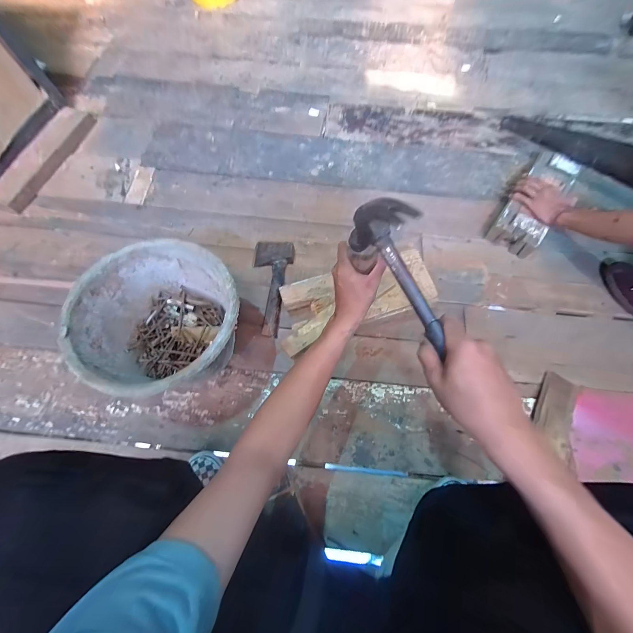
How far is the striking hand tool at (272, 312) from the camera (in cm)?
72.9
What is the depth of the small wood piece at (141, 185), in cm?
85.9
